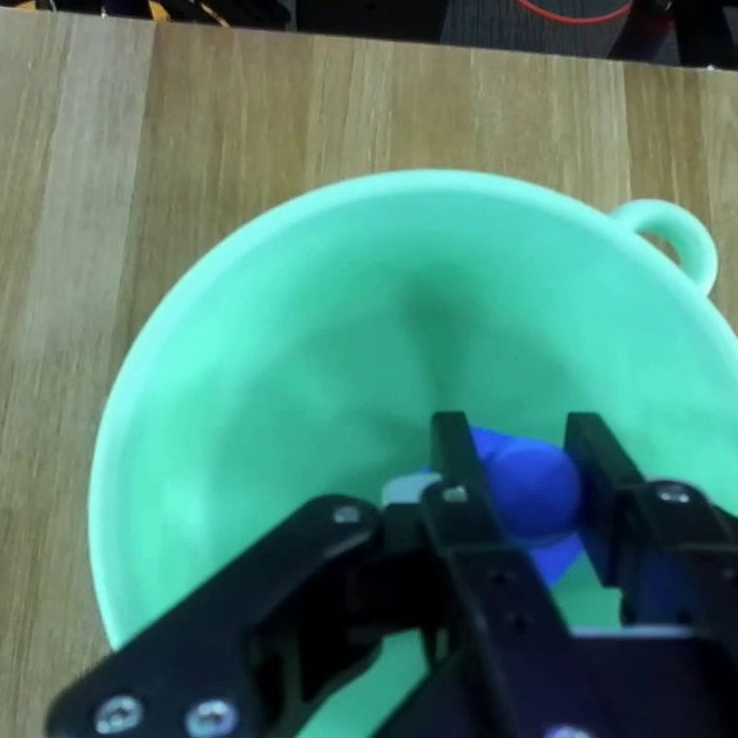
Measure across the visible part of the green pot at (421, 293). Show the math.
True span: about 14.5 cm
Opposite edges: (97, 441), (718, 314)
Span in pixels = sqrt((718 - 97)^2 + (441 - 314)^2) = 634 px
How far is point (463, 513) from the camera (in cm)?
12.2
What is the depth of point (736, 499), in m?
0.174
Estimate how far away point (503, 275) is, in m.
0.209
